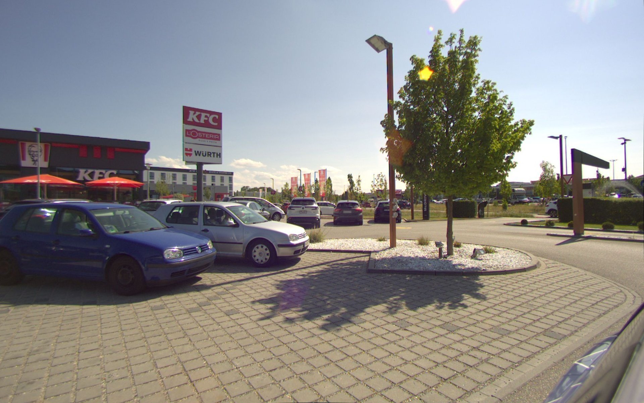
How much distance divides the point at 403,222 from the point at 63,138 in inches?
1095

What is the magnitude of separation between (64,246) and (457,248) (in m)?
8.87

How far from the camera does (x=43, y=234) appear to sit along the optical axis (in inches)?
225

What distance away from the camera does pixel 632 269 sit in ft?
22.6

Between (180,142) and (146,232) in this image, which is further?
(180,142)

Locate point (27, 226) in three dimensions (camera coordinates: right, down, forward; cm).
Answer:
(-525, 51, 601)

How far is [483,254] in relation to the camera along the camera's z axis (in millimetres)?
7905

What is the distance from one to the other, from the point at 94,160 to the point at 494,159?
109 feet

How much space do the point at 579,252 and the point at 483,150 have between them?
4.21 meters

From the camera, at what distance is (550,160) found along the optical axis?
4898cm

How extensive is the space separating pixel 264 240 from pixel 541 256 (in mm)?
6880

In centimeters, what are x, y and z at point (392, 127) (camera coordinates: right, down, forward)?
(185, -167, 827)

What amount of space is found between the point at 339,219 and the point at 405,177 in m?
11.6

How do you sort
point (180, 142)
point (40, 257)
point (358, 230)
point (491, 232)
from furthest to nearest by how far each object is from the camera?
point (180, 142), point (358, 230), point (491, 232), point (40, 257)

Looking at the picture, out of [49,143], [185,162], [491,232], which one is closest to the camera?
[491,232]

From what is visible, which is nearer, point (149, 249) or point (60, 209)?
point (149, 249)

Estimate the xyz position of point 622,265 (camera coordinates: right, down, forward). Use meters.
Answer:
(6.61, 1.41, 7.22)

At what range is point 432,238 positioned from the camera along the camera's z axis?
1199 cm

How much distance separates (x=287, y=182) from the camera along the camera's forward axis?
7323 centimetres

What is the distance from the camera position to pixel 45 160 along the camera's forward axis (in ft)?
91.2

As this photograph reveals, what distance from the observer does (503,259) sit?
745cm

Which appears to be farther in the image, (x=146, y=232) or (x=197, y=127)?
(x=197, y=127)

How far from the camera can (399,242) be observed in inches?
420
